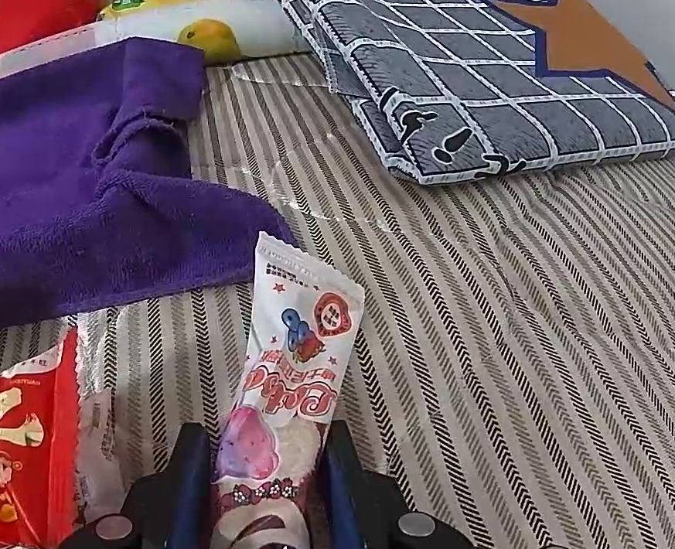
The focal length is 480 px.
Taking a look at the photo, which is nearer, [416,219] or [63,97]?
[416,219]

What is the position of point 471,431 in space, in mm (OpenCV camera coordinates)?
(40, 44, 130)

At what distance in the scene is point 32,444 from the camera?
0.265 ft

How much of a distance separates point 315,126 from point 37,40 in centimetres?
23.5

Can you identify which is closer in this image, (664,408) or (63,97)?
(664,408)

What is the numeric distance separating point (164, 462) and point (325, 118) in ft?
0.659

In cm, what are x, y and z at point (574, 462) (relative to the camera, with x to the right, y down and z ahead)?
(7.3, 5.3, 12.2)

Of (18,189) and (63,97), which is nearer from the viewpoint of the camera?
(18,189)

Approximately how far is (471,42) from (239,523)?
0.289 meters

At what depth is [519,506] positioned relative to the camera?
0.113 meters

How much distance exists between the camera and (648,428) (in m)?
0.128

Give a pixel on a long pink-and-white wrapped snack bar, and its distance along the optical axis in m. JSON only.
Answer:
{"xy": [273, 444], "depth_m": 0.100}

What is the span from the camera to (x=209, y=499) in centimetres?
9.3

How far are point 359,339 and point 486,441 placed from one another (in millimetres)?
51

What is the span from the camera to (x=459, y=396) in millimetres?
137

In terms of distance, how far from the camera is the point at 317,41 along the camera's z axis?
0.845 ft

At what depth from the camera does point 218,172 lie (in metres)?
0.218

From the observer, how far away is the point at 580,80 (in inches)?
10.18
